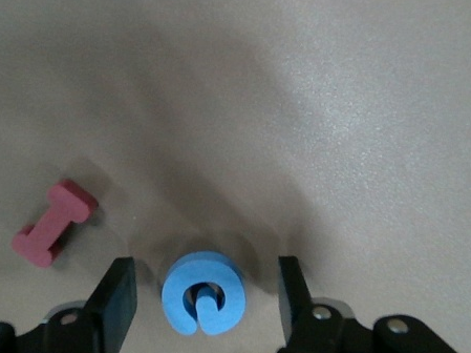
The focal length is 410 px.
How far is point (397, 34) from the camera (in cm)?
14.1
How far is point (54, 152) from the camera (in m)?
0.146
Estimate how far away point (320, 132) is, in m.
0.147
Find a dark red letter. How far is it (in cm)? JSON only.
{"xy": [52, 222], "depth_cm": 14.3}
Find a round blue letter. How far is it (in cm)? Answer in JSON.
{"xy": [200, 292], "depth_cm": 15.1}
